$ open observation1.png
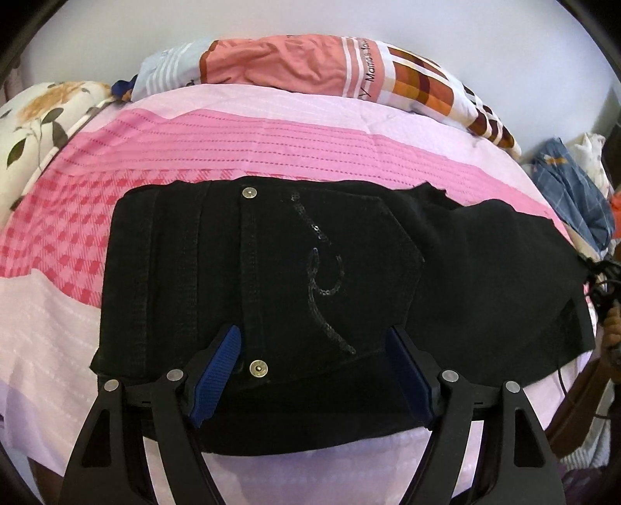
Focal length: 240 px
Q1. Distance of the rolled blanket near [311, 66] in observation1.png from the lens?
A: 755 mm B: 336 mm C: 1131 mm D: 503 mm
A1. B: 336 mm

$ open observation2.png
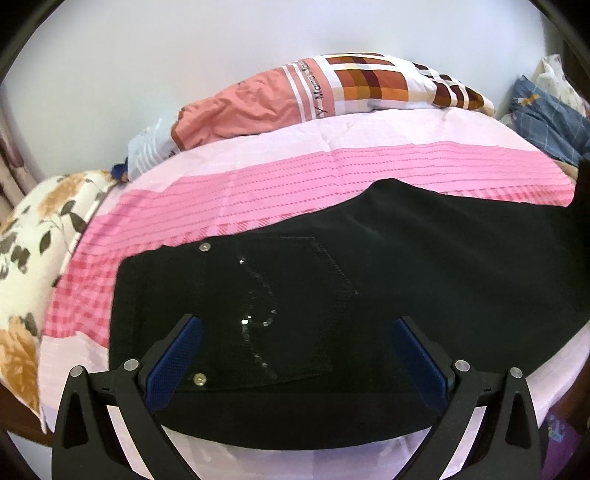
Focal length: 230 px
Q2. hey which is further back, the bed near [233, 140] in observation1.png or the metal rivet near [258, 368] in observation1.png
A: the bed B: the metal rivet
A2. A: the bed

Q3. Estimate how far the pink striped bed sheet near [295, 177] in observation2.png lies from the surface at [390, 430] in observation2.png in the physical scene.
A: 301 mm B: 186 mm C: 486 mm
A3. A: 301 mm

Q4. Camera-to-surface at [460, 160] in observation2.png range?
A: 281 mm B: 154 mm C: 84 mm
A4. A: 281 mm

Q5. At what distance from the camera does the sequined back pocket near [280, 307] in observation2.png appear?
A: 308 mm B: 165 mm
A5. B: 165 mm

